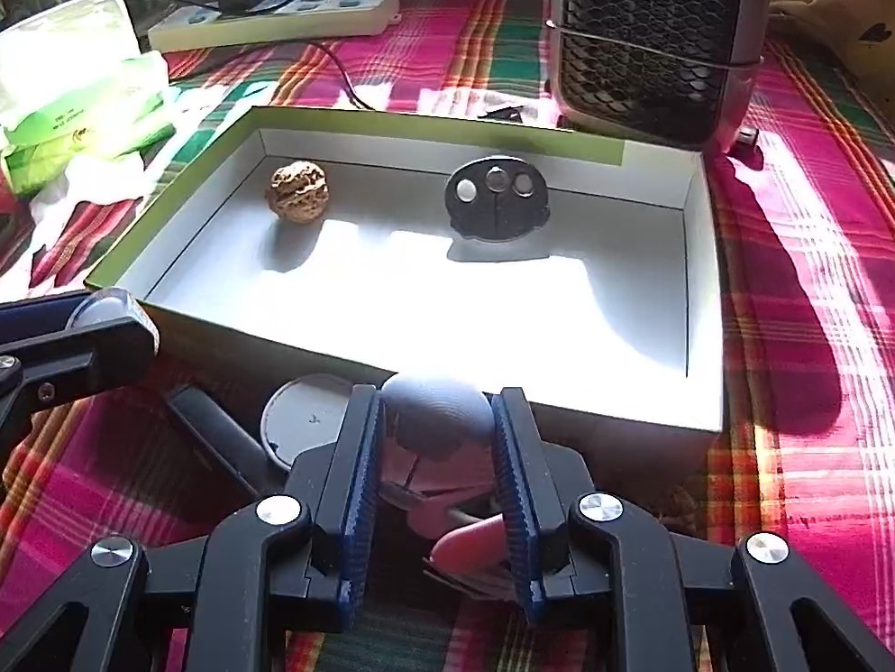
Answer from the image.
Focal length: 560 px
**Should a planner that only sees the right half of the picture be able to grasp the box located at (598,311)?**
Yes

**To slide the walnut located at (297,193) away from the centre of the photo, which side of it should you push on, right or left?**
Right

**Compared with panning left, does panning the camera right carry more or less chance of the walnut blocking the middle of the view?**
Less

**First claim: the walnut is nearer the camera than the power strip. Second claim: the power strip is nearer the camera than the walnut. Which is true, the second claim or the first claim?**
The first claim

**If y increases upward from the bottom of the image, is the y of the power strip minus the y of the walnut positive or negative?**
Positive

